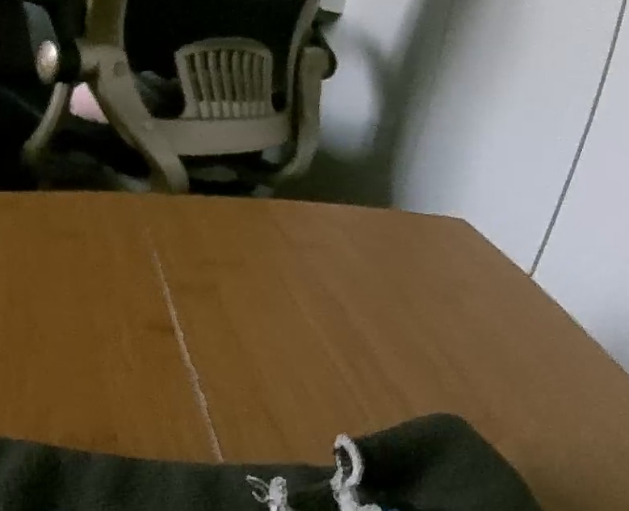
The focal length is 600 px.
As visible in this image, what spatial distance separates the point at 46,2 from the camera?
0.669 meters

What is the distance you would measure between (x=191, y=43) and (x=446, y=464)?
2.553 ft

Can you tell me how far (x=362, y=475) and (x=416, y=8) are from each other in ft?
3.693

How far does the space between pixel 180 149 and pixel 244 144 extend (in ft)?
0.414

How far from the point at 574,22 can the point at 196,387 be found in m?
0.806

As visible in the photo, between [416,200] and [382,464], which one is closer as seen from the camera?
[382,464]

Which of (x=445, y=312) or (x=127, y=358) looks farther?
(x=445, y=312)

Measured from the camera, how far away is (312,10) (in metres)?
1.009

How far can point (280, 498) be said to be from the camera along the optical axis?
0.163 meters

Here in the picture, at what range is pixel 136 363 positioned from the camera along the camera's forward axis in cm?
23.5

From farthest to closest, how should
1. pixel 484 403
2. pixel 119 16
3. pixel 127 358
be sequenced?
pixel 119 16 > pixel 484 403 > pixel 127 358

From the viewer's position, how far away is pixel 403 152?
46.42 inches

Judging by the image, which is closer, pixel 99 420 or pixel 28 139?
pixel 99 420

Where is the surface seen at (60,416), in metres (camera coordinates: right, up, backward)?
(-0.091, -0.056, -0.198)

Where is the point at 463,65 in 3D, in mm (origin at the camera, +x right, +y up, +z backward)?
(267, 339, -1012)

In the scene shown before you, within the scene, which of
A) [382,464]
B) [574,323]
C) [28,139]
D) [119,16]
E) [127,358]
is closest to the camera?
[382,464]

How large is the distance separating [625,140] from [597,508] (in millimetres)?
633

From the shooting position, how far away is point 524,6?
34.20 inches

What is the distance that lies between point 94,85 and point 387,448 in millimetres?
693

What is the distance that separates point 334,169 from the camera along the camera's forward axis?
1.409 metres

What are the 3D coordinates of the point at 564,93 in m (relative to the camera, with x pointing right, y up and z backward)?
(0.367, 0.248, -0.814)

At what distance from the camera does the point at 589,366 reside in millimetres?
336

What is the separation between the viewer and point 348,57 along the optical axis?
135.1cm
